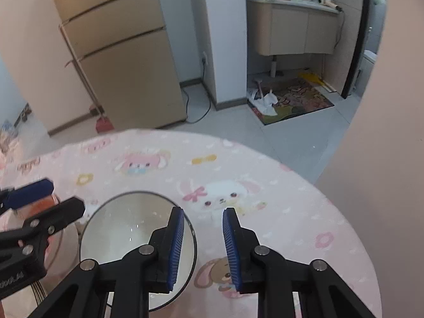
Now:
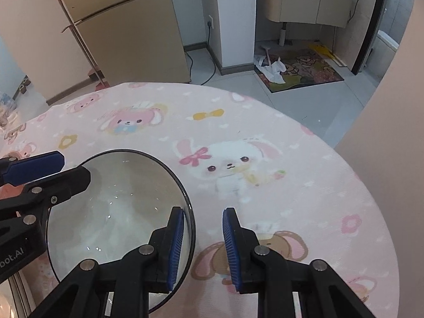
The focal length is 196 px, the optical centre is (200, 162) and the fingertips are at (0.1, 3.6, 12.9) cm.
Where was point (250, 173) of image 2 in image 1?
[238, 206]
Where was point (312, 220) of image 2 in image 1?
[289, 239]
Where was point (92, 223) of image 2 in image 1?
[109, 254]
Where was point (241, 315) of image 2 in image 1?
out of view
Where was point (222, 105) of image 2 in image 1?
[214, 151]
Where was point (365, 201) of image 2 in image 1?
[337, 221]
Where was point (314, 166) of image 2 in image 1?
[291, 196]
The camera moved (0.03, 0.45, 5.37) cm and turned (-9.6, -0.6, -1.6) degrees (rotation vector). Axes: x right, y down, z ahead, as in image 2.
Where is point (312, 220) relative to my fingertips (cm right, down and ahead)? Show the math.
In image 1: (289, 239)
Lens distortion: too large to triangulate
Estimated depth: about 14.9 cm
Right of the camera: about 10.0 cm
Down from the camera: about 5.2 cm
Offset = (right, down, depth) - fingertips = (10.0, 5.2, 14.9) - (0.1, 3.6, 12.9) = (9.9, 1.6, 2.0) cm
Between the fingers? no
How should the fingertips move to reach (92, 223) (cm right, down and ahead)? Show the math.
In image 1: (109, 254)
Lens distortion: too large to triangulate
Estimated depth: about 13.7 cm
Right of the camera: about -8.8 cm
Down from the camera: about 5.0 cm
Offset = (right, down, depth) - fingertips = (-8.8, 5.0, 13.7) - (0.1, 3.6, 12.9) = (-8.9, 1.4, 0.8) cm
Between the fingers? no
